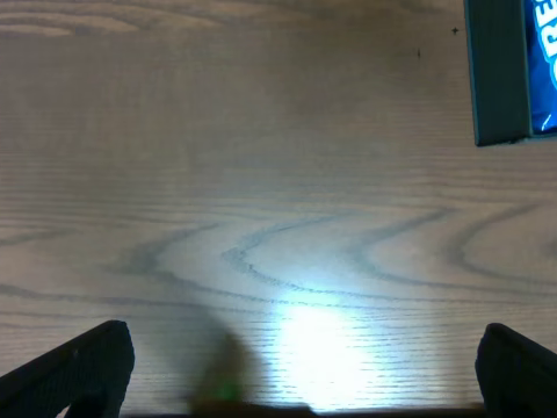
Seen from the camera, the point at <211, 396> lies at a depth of 378 mm.
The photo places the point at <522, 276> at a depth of 347 mm.
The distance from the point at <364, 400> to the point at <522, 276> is 195 mm.
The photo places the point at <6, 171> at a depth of 370 mm.
